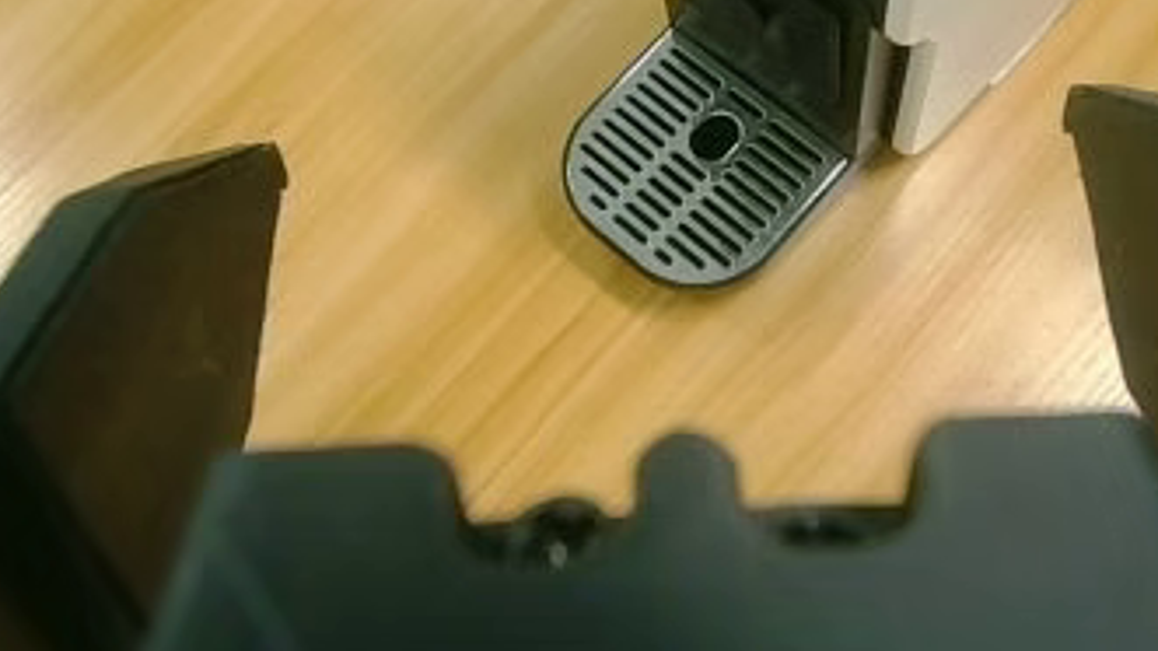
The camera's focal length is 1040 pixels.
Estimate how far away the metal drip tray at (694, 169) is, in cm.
36.9
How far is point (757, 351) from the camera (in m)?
0.357
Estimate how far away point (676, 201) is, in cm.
35.4
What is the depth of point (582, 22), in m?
0.409
